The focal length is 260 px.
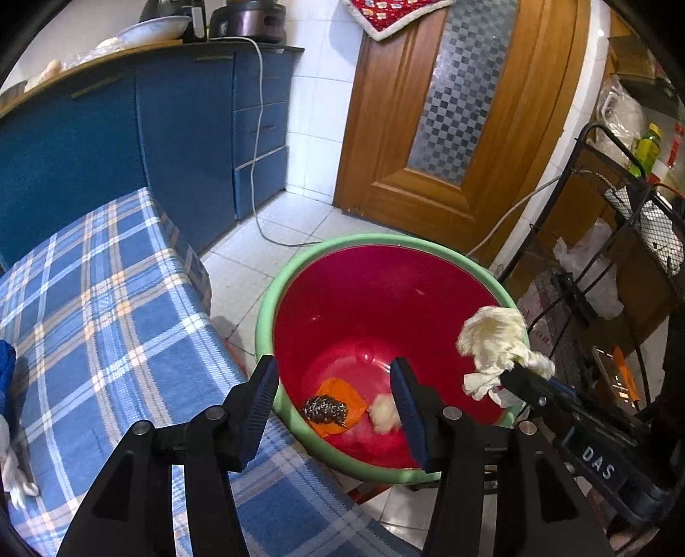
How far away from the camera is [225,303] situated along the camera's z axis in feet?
2.77

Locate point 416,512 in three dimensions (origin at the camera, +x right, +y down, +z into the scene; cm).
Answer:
(20.0, 54.9, 46.8)

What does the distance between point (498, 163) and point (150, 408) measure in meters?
1.22

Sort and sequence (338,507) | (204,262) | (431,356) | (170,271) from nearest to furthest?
(338,507) → (170,271) → (431,356) → (204,262)

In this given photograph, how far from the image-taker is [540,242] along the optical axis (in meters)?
0.40

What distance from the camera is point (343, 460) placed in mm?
148

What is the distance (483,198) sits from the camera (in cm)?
97.2

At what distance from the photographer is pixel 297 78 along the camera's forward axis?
2.929 ft

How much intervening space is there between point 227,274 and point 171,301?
81.7cm

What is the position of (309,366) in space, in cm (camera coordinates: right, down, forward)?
(-4.3, 11.9, 40.9)

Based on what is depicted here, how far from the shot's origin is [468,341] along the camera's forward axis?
0.536 feet

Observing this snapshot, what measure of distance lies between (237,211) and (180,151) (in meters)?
0.44

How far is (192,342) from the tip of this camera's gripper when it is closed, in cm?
9.5

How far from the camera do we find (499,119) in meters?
0.71

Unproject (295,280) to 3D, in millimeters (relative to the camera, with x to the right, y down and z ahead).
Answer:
(-37, -11, 237)

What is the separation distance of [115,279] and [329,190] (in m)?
1.23

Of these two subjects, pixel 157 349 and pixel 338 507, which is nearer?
pixel 338 507

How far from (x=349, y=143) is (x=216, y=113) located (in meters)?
0.57

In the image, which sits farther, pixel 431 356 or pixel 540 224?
pixel 540 224

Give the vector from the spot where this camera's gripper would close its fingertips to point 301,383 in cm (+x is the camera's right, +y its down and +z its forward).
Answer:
(-5.4, 10.6, 25.8)

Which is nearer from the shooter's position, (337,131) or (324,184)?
(337,131)

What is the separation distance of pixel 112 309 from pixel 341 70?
46.43 inches

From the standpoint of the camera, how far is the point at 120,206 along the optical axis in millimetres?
240

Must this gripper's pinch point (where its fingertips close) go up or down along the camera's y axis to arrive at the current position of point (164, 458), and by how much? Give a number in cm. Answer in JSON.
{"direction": "down", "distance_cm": 1.9}

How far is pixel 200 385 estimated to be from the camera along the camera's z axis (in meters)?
0.13

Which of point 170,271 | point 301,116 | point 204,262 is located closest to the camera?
point 170,271

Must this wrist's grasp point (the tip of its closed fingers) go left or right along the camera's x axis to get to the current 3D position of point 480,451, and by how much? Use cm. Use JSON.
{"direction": "right", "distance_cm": 4.0}
